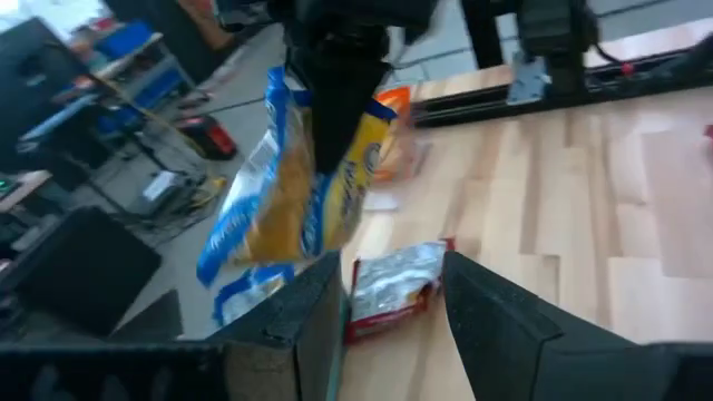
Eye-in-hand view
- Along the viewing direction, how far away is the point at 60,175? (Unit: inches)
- 110.3 in
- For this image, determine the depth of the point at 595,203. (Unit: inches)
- 16.6 in
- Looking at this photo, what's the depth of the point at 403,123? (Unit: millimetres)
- 608 mm
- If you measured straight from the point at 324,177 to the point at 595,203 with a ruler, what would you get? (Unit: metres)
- 0.352 m
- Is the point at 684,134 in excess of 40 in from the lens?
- No
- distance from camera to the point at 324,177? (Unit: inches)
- 9.5 in
